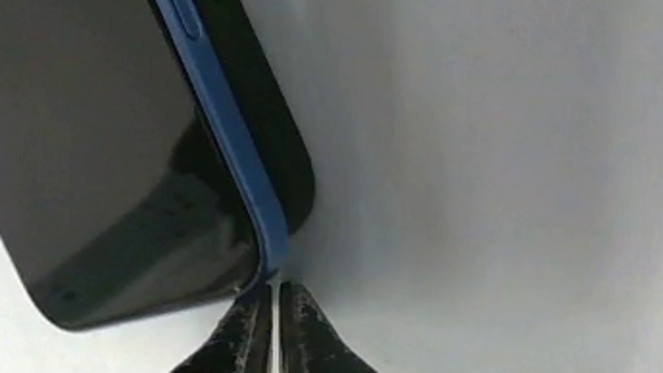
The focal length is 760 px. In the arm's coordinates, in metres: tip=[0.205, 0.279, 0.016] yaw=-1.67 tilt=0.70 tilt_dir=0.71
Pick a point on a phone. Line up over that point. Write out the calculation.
Phone: at (24, 22)
Going straight down, the gripper lands at: (291, 278)
Error right in the image ≈ -0.054 m
Error up in the image ≈ 0.049 m
Image right, in the arm's axes = (cos(yaw), sin(yaw)) = (cos(-1.67), sin(-1.67)) = (-0.099, -0.995)
Image up, in the arm's axes = (-sin(yaw), cos(yaw)) = (0.995, -0.099)
Move = error right · image right + error up · image up = -0.054 · (-0.099, -0.995) + 0.049 · (0.995, -0.099) = (0.054, 0.049) m
Target = tip + move = (0.205, 0.279) + (0.054, 0.049) = (0.259, 0.328) m
Distance to move = √(0.054² + 0.049²) = 0.073 m
Lined up already (within 0.02 m)? 0.073 ≥ 0.02, so no
